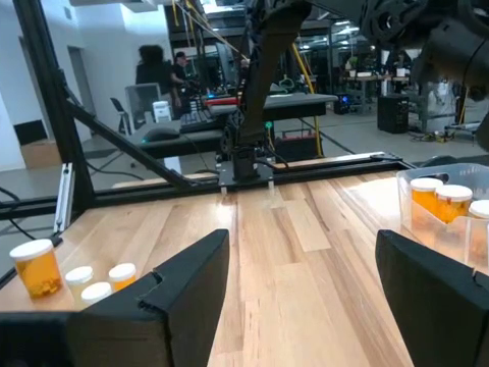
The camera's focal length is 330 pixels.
Q1. Give the horizontal offset in the image from the fingertips to the white round cap at [30, 250].
A1. Roughly 323 mm left for the white round cap at [30, 250].

Q2. To get the white round cap at [30, 250] straight ahead of the gripper, up or down in its camera view?
A2. Down, in the camera frame.

Q3. would 150 mm of forward travel leave the gripper short of the white round cap at [30, 250]
A3. yes

